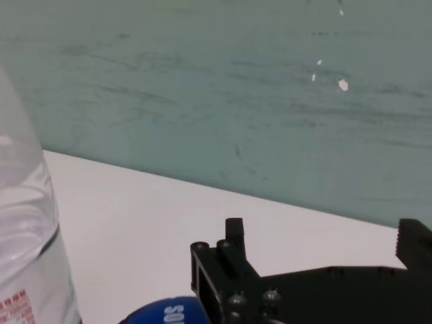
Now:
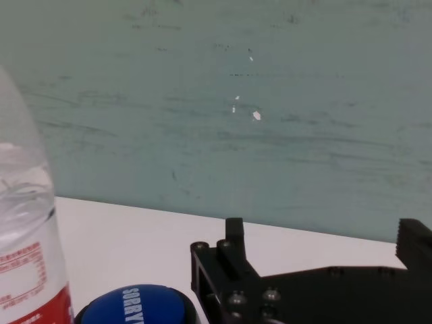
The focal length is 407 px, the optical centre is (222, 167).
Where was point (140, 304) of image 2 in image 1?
out of view
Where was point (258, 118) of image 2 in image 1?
[345, 88]
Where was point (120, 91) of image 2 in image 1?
[180, 52]
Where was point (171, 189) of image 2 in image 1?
[233, 167]
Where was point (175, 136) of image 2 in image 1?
[241, 107]
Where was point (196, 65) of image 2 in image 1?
[270, 20]
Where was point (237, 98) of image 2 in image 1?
[319, 62]
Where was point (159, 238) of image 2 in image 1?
[217, 225]
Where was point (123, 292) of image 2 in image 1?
[165, 311]
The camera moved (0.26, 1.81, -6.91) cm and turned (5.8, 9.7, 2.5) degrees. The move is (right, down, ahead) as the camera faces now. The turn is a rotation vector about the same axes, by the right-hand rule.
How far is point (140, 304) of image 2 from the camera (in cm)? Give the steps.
In image 1: out of view, so can't triangulate
Depth by eye ~ 26.0 cm
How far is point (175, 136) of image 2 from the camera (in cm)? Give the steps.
In image 1: (241, 107)
Lens distortion: small
Without the rotation = (241, 107) rotated by (-5.8, -9.7, -2.5) degrees = (170, 149)
Parallax in y = 149 - 136 = 13 px
Pixels from centre = 149 - 167 = -18 px
Depth = (focal length * move down - pixels from centre * move ahead) / parallax = (407 * 1.81 - (-18) * (-6.91)) / 13 = (736.67 - 124.38) / 13 = 612.29 / 13 = 47.1 cm
